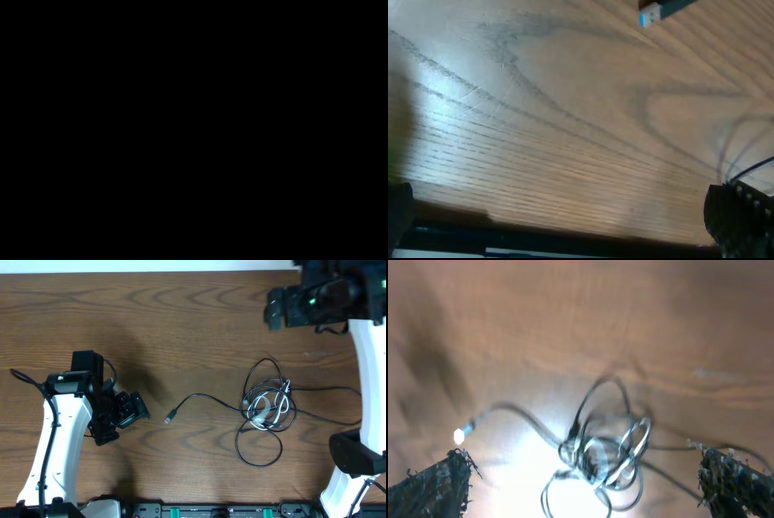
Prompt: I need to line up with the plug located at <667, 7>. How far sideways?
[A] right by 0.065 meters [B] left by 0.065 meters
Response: [A]

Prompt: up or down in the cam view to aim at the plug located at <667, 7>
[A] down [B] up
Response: [B]

